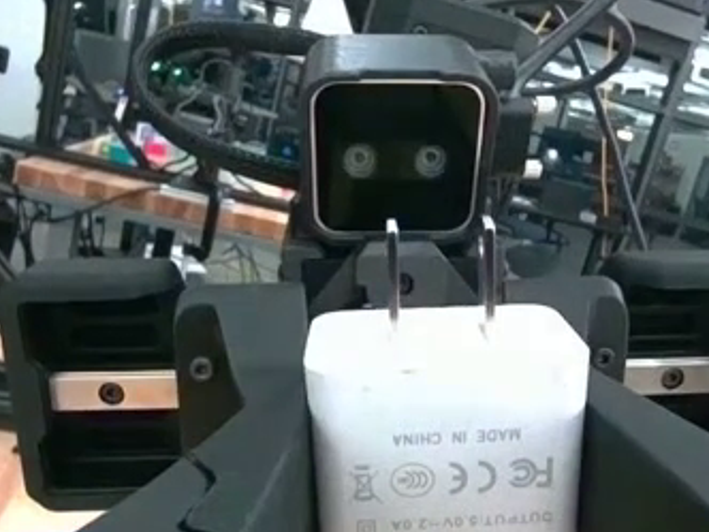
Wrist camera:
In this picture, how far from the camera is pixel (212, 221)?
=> 147.0cm
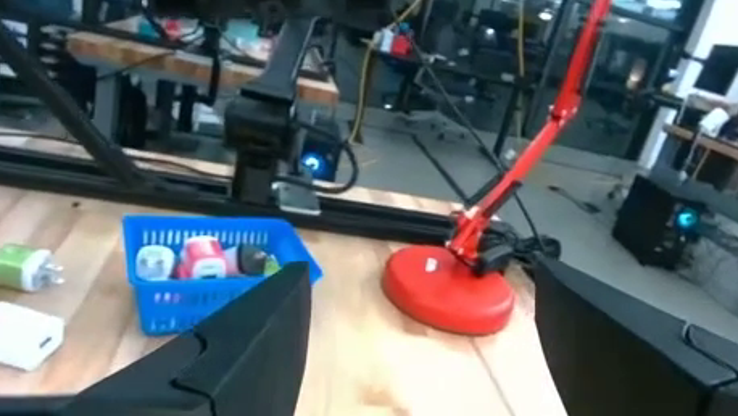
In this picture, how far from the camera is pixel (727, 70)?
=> 355.2cm
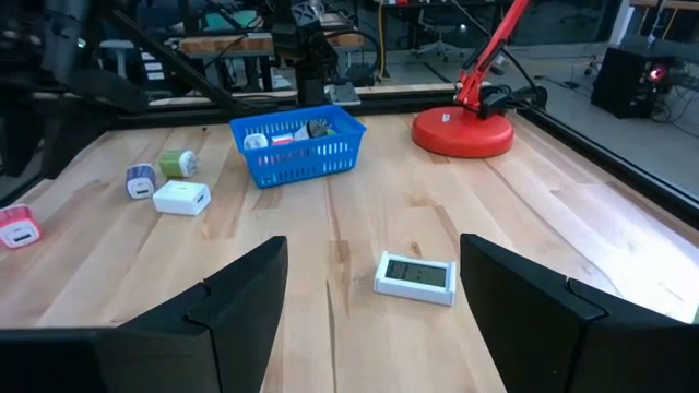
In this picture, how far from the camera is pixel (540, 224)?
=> 35.6cm
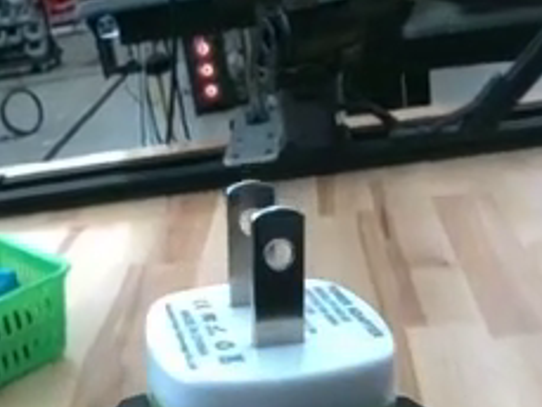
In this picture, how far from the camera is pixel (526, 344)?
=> 40.4cm
